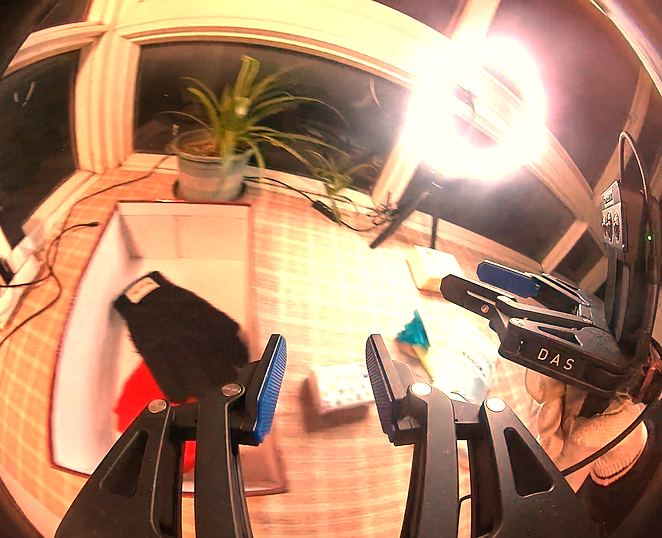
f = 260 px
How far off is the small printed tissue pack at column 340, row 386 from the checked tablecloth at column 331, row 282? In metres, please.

0.187

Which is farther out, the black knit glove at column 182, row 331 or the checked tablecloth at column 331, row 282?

checked tablecloth

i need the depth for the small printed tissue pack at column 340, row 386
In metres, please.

0.263

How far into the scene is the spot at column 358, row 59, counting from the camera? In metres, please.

0.342

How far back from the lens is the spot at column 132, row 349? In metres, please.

0.226

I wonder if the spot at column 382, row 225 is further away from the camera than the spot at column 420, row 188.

Yes.

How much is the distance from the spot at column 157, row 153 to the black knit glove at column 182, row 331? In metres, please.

0.523

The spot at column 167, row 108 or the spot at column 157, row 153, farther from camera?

spot at column 157, row 153

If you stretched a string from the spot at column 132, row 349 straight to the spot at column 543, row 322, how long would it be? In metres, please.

0.375

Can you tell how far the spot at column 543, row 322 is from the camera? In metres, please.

0.101

